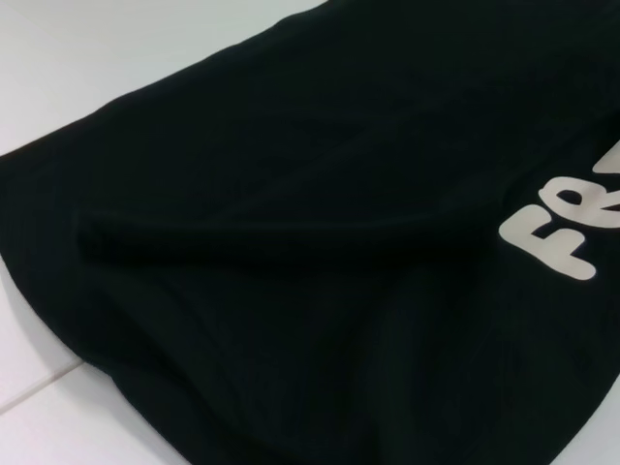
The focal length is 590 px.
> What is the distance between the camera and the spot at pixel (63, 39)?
approximately 54.0 cm
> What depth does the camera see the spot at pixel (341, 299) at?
approximately 28.0 cm
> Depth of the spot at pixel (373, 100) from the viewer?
approximately 38.8 cm
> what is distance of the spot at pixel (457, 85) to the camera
approximately 38.2 cm
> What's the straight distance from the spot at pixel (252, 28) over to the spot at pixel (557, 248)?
approximately 32.0 cm
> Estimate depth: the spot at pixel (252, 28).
approximately 49.4 cm
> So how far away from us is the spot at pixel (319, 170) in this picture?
approximately 34.3 cm
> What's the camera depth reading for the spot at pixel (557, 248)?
approximately 28.5 cm
